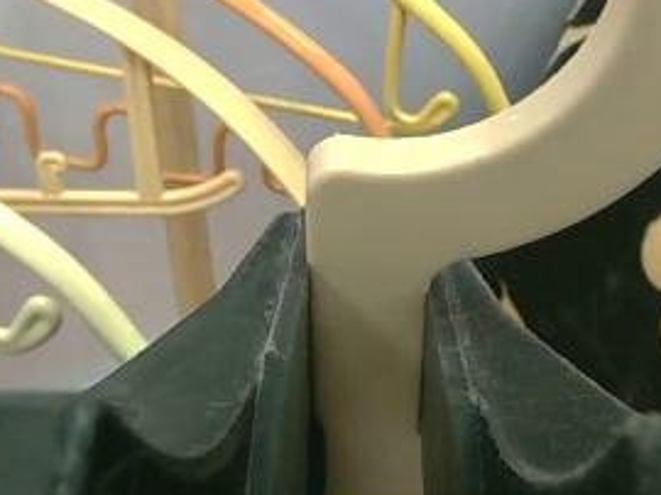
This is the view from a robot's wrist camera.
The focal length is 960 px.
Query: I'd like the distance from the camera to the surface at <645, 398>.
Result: 63.3cm.
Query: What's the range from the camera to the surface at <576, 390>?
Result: 8.6cm.
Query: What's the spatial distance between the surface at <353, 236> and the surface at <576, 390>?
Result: 4.0cm.
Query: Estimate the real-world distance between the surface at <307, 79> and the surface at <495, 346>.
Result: 64.1cm.
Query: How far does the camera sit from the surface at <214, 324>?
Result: 10.2cm.
